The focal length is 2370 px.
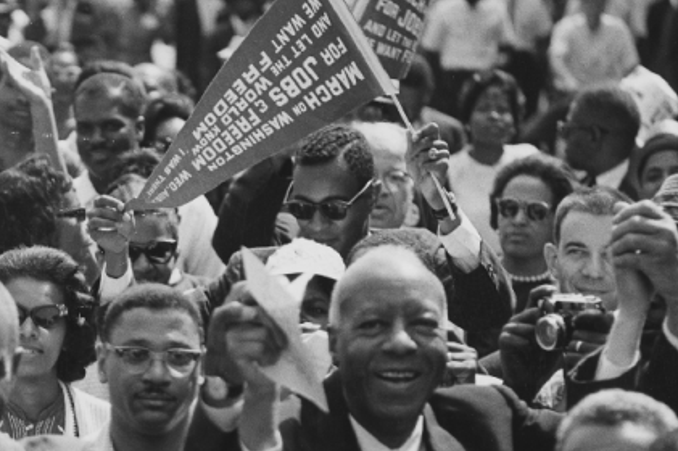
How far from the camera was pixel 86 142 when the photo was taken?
921cm

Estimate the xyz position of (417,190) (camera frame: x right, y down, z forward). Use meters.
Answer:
(0.27, -0.12, 8.13)

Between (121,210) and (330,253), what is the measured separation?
848 mm

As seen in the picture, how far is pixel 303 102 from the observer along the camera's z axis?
666 cm

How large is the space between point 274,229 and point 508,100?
2781mm

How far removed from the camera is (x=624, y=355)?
507cm

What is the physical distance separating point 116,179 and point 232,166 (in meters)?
1.62

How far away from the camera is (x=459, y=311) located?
712cm

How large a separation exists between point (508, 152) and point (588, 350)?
15.6 feet

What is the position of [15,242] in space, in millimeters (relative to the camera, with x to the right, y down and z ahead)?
(-1043, 55, 7629)

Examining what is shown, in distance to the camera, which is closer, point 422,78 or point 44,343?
point 44,343

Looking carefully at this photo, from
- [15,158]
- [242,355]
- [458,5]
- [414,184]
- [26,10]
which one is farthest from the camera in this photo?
[26,10]

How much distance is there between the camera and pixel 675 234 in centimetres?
484

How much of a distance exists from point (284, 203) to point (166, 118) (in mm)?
2361

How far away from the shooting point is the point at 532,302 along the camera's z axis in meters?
6.46

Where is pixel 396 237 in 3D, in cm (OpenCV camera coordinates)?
(16, 3, 658)

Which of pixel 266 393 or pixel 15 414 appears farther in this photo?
pixel 15 414

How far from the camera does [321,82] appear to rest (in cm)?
673

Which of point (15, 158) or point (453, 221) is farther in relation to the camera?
point (15, 158)

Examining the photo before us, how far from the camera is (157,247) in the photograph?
7.15 metres

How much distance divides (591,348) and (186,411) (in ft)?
3.13

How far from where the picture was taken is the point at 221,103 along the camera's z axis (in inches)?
260

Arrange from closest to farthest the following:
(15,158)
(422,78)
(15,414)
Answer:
(15,414), (15,158), (422,78)
